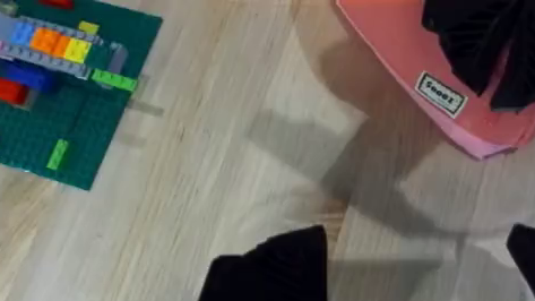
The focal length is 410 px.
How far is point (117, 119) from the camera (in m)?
0.339
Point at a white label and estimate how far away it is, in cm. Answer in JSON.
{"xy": [447, 100], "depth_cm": 28.5}
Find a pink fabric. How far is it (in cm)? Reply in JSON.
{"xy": [488, 131], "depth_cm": 28.5}
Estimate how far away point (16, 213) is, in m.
0.329
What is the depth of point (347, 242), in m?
0.309
